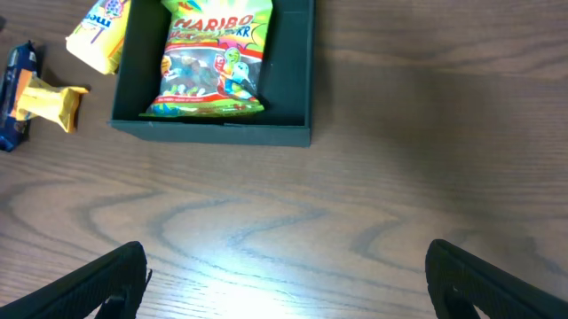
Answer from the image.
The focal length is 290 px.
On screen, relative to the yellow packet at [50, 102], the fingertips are lower.
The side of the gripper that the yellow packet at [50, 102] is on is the left.
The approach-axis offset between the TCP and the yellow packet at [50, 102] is 27 centimeters.
